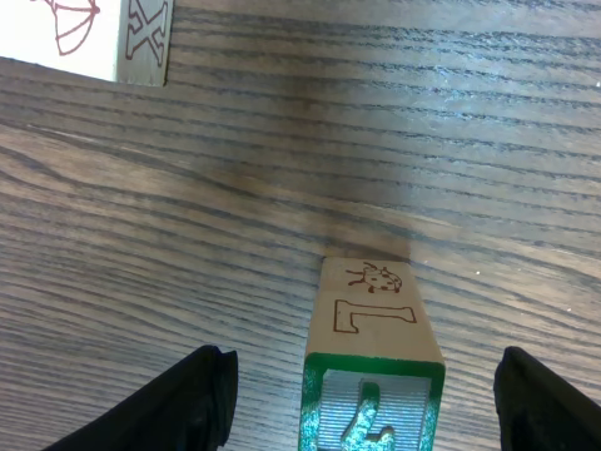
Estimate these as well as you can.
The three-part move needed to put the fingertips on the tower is 5 millimeters to the right, 9 millimeters up and 3 millimeters forward.
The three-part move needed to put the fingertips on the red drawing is 62 millimeters to the left, 70 millimeters up and 32 millimeters forward.
